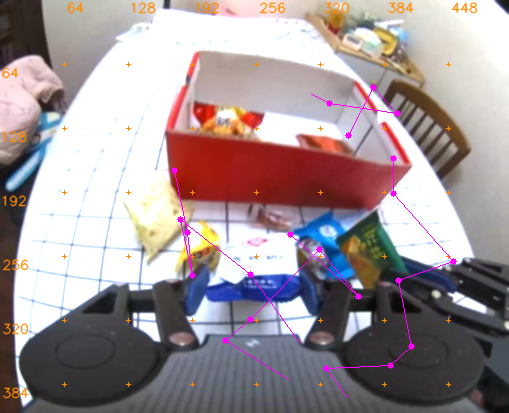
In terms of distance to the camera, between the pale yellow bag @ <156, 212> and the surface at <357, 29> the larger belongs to the surface at <357, 29>.
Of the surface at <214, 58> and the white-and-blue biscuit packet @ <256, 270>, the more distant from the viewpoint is the surface at <214, 58>.
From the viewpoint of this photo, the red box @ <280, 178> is 25 centimeters away.
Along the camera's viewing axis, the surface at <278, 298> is 13 centimeters out.
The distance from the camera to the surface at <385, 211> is 34 centimeters.
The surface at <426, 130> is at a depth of 79 centimeters.
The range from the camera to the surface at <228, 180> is 25 centimeters.
